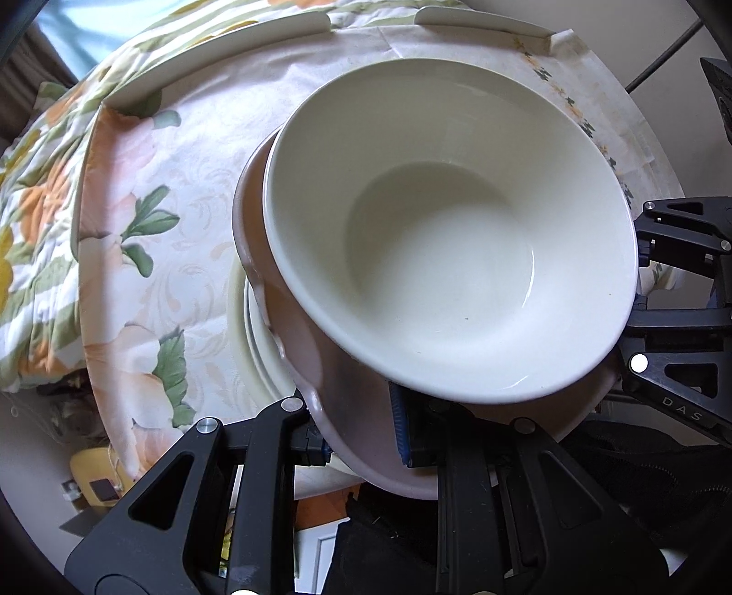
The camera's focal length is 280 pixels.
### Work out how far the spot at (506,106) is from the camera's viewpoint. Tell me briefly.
That's 93 millimeters.

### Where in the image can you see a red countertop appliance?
I can't answer that: there isn't a red countertop appliance in the photo.

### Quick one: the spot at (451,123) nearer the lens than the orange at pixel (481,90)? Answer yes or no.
I can't spot any orange.

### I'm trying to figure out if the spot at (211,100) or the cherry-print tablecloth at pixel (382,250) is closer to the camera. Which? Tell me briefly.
I can't find the cherry-print tablecloth in this picture.

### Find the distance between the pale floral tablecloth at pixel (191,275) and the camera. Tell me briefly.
About 158 millimeters from the camera.

